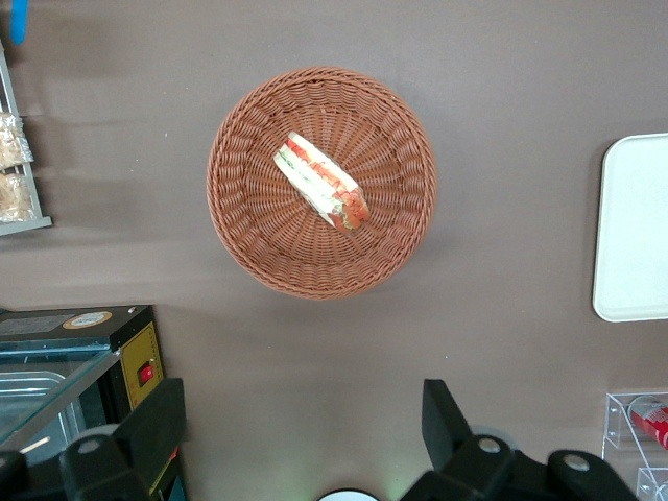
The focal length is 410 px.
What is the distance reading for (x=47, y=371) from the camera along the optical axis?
1.677 feet

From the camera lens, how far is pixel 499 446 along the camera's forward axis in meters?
0.103

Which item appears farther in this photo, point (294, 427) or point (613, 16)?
point (294, 427)

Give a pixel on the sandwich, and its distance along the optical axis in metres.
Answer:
(320, 181), 0.464 metres

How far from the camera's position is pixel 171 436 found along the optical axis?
0.138m

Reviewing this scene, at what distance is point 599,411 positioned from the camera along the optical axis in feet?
2.100

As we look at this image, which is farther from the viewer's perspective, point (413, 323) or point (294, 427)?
point (294, 427)

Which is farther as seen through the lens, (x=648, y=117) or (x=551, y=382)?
(x=551, y=382)

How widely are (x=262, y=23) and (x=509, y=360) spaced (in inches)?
23.64

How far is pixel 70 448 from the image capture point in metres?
0.102

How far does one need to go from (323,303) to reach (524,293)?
0.300 m

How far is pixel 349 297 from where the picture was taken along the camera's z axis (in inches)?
24.01

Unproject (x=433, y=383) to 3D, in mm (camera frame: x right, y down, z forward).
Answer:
(33, 44, 140)

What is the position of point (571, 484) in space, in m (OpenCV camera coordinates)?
(0.052, 0.050, 0.089)

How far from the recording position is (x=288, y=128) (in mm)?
543

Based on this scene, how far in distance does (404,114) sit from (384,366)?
375 mm

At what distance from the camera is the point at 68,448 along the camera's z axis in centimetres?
10.2

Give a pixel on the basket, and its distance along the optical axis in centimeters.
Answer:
(242, 223), 55.9 centimeters

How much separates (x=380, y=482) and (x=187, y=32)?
2.457 ft
